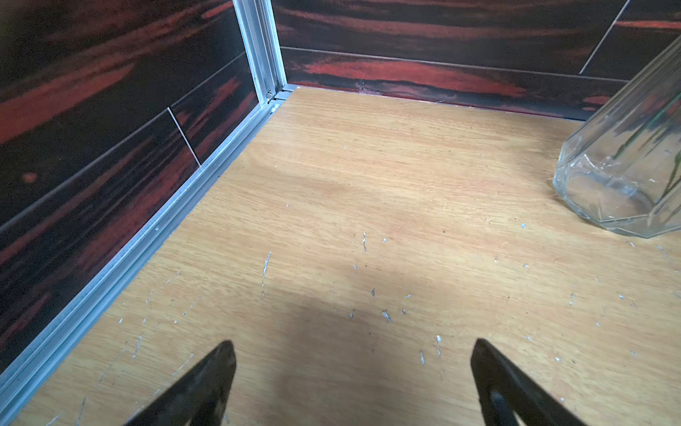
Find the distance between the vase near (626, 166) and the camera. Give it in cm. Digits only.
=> 18.2
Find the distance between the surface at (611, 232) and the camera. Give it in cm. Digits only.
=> 21.3
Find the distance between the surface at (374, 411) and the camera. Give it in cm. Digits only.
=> 13.9
